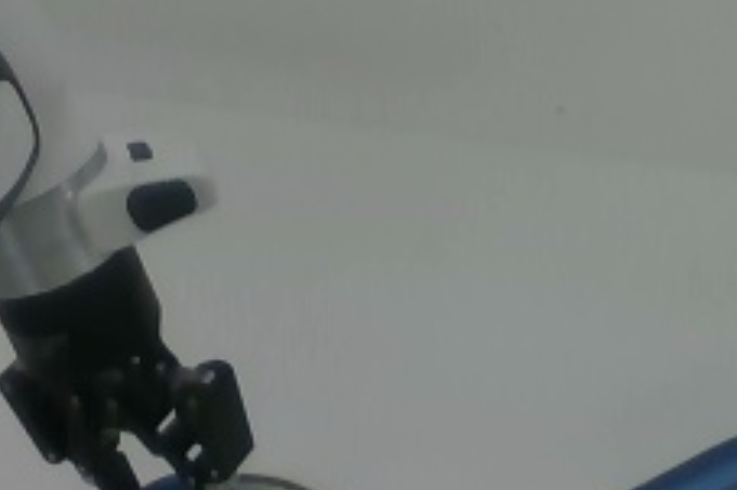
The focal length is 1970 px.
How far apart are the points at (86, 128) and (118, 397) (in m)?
0.141
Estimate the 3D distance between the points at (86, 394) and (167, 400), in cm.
4.2
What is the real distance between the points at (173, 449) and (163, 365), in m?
0.045
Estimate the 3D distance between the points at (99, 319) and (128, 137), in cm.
9.0
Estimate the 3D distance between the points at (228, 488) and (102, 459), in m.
0.078
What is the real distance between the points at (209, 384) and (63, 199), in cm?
12.0
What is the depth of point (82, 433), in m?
1.017
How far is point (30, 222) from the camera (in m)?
0.911
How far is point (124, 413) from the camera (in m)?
0.985
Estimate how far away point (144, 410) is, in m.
0.991
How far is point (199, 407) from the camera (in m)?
0.966
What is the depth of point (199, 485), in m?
1.006
